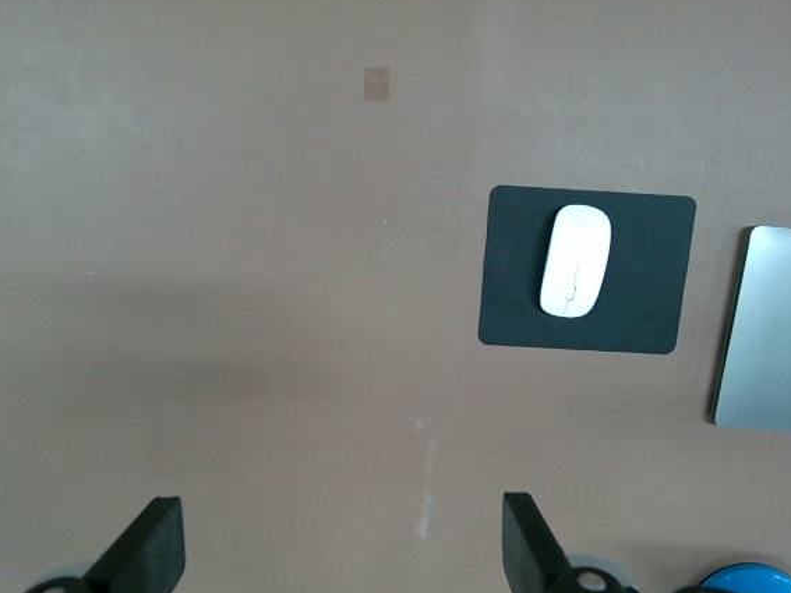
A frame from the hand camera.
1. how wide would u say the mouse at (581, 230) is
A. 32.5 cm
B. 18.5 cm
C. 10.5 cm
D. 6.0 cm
D
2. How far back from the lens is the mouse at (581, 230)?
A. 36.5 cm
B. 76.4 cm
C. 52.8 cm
C
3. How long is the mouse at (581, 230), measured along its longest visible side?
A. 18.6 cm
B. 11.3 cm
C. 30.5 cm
B
